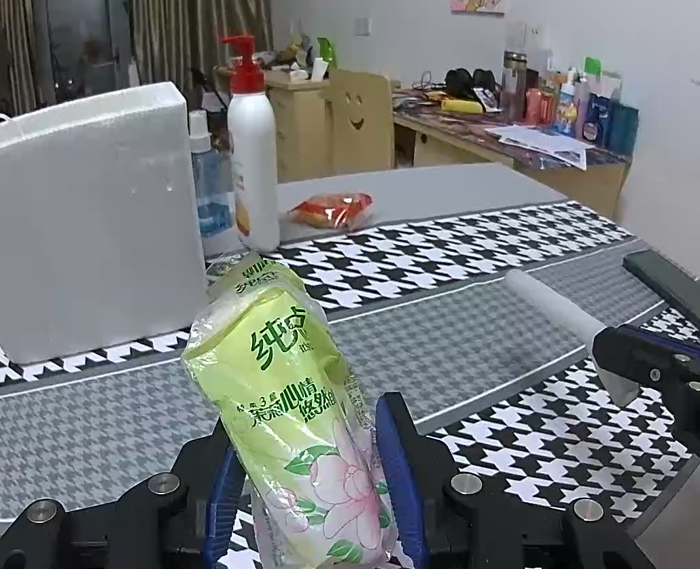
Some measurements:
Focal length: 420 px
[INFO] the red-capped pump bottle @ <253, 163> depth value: 34.5 centimetres
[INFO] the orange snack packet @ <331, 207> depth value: 43.4 centimetres
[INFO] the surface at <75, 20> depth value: 253.0 centimetres
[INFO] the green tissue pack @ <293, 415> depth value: 9.2 centimetres
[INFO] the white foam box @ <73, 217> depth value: 21.1 centimetres
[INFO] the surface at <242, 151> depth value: 34.0 centimetres
